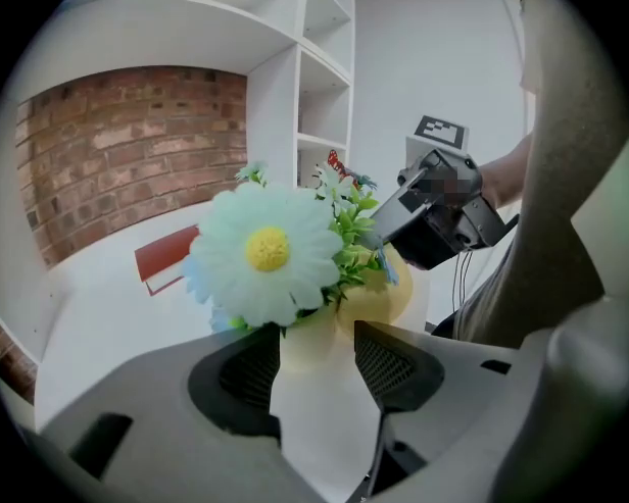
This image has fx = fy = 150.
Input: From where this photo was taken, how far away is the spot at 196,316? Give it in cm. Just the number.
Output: 18.3
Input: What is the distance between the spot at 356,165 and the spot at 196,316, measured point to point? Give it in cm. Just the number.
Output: 100.1
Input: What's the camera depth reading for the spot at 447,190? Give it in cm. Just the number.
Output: 11.6
